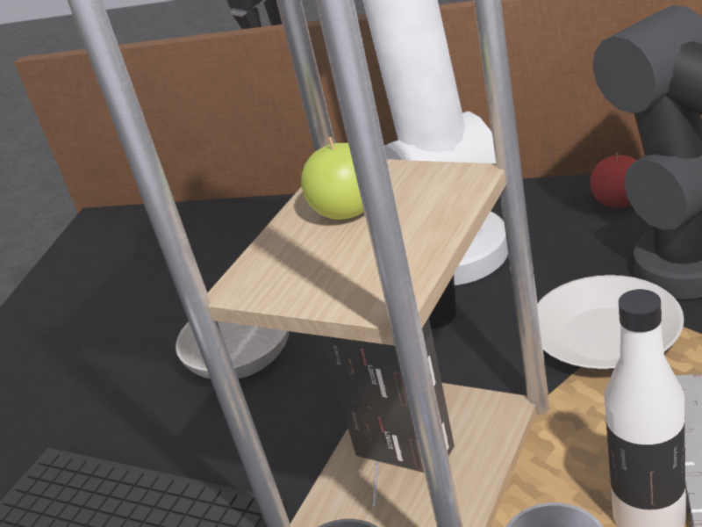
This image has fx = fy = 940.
### Would you say the point at 496,468 lies more than 70 inches from where the camera is? Reply YES or NO.
NO

### Which is closer to the camera if you compare the bottle near 645,422 and the plate near 594,320? Tell me briefly.
The bottle.

### From the camera, how far is the point at 362,140? Tell me briefly.
Depth: 21.2 inches.

### Please report the distance between the lens and the point at 211,274. Tell me briefly.
50.3 inches.

